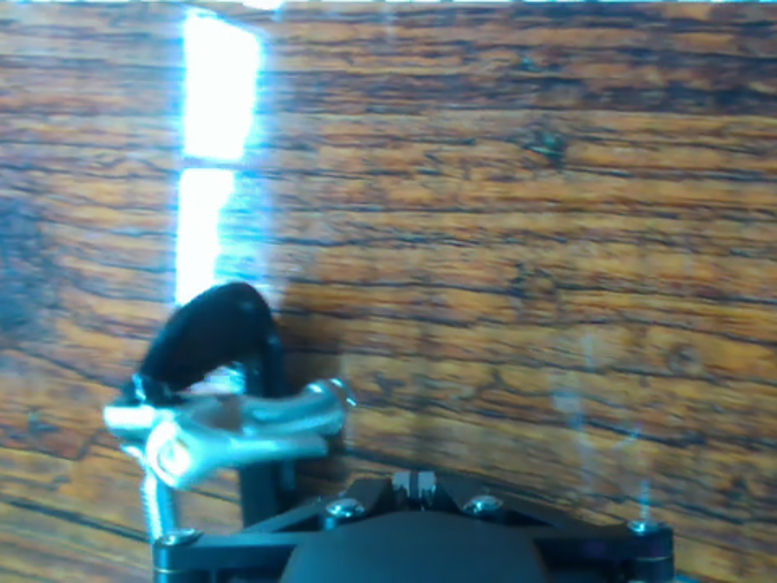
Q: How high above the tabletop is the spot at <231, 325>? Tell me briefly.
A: It's 0.063 metres up.
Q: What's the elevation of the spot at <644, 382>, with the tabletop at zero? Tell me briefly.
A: Its height is 0.000 metres.
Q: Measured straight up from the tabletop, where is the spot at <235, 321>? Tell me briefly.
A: Its height is 0.058 metres.
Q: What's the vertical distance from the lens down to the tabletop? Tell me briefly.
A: The camera is at 0.410 metres.
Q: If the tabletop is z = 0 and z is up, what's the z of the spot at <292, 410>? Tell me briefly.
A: It's 0.124 metres up.
